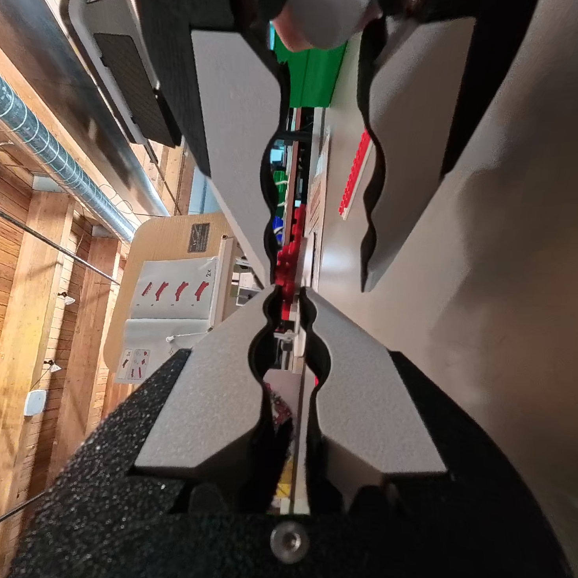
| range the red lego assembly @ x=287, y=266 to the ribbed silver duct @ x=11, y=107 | 297.5 centimeters |
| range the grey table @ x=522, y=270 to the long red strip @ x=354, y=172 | 23.7 centimeters |
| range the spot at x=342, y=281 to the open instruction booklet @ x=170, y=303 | 37.9 centimeters |
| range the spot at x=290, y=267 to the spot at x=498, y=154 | 9.2 centimeters |
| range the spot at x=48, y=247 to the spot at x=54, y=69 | 166.8 centimeters |
